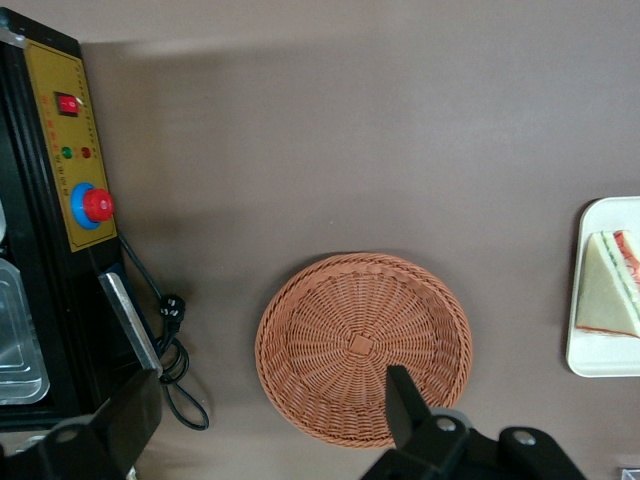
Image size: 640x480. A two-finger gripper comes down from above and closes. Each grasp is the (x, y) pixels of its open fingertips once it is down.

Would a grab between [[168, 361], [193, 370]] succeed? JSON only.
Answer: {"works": true}

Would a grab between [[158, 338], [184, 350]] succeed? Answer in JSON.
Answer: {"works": false, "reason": "finger_hits_object"}

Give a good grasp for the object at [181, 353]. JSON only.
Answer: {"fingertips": [[168, 358], [195, 368]]}

